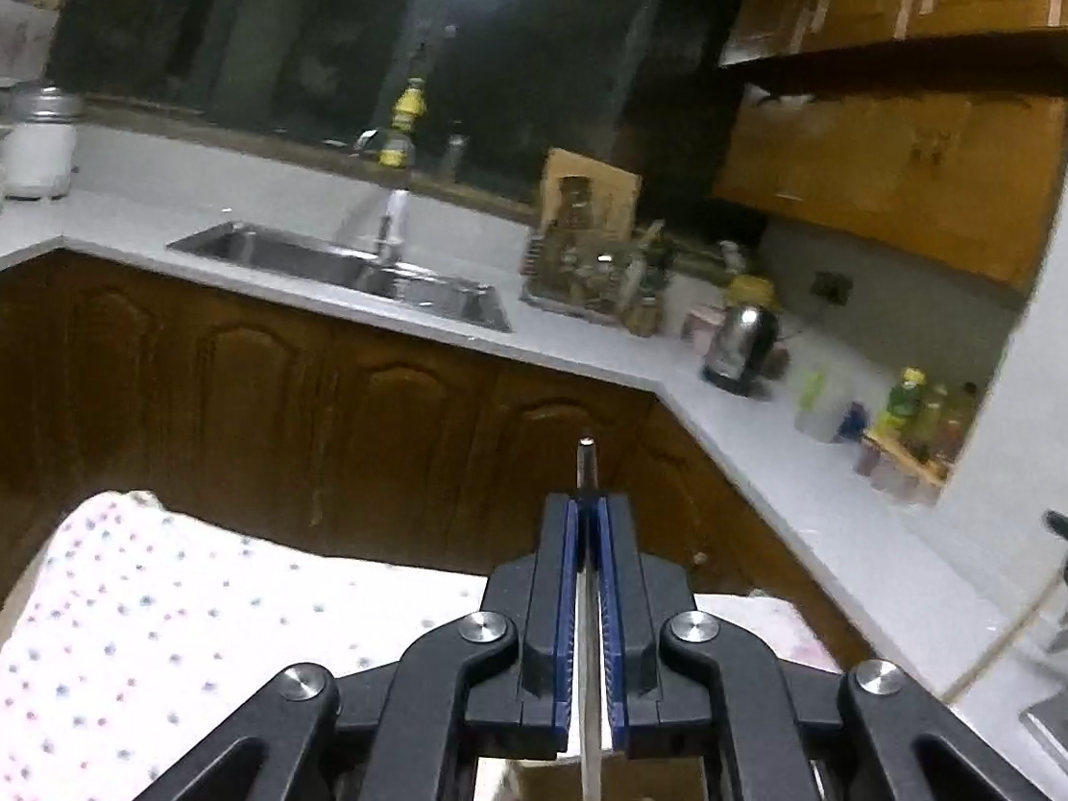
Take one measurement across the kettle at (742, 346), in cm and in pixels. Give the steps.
Actual size ≈ 14.8 cm
Edge pixels: (714, 334), (767, 358)
Apparent size = √((767 - 714)² + (358 - 334)²) = 58 px
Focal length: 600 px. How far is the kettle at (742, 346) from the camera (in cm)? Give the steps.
Depth = focal length × actual size / apparent size = 600 × 14.8 / 58 = 153.1 cm
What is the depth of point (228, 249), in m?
1.24
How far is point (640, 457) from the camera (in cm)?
139.5
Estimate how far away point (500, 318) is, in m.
1.38
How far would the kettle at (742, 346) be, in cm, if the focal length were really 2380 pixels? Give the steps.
Depth = focal length × actual size / apparent size = 2380 × 14.8 / 58 = 607.3 cm
